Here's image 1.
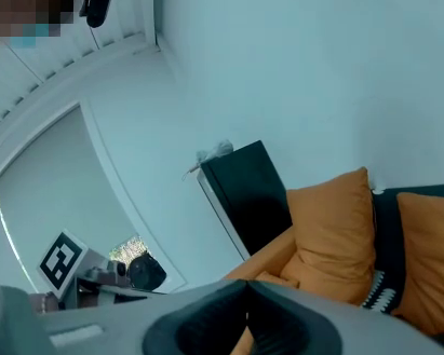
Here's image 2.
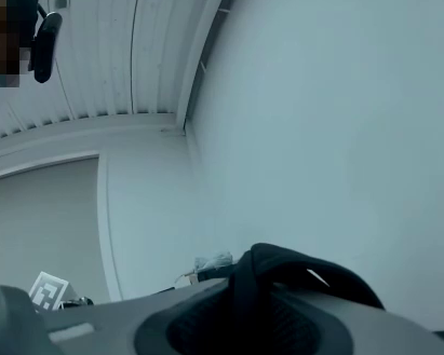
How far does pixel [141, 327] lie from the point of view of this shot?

Around 0.04 m

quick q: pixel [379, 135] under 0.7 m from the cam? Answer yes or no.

Yes

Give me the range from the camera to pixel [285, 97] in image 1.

Around 0.65 m

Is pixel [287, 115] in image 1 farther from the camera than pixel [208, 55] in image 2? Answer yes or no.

No

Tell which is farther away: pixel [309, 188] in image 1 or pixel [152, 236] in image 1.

Pixel [152, 236] in image 1

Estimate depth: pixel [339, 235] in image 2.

Around 0.45 m

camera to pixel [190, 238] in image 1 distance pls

Around 1.40 m

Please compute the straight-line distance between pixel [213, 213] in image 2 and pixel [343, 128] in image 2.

Around 1.20 m

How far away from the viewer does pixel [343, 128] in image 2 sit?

Around 0.44 m

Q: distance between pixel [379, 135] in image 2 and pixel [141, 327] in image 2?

Around 0.58 m

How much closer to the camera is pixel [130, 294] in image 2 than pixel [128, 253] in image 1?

0.39 m

